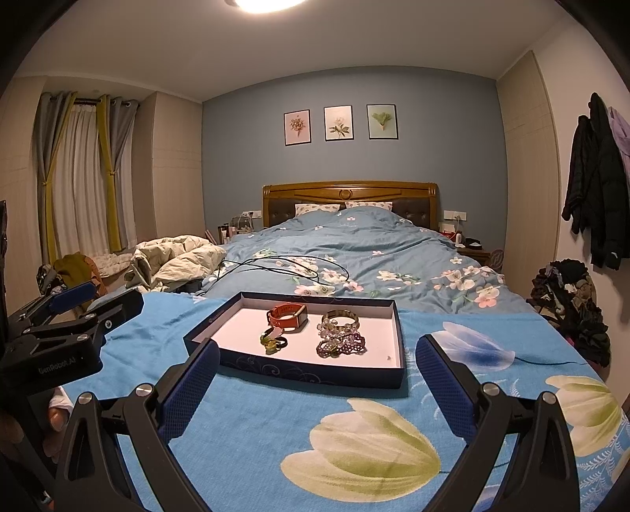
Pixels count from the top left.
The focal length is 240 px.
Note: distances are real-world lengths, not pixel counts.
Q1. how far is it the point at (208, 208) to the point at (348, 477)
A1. I'd say 322 centimeters.

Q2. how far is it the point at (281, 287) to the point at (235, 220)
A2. I'd say 229 centimeters.

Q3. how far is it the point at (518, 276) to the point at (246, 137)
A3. I'd say 329 centimeters.

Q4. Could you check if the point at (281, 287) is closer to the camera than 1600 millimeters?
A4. yes

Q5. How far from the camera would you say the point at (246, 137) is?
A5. Depth: 244 centimeters.

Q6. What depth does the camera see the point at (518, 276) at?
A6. That's 174 centimeters.

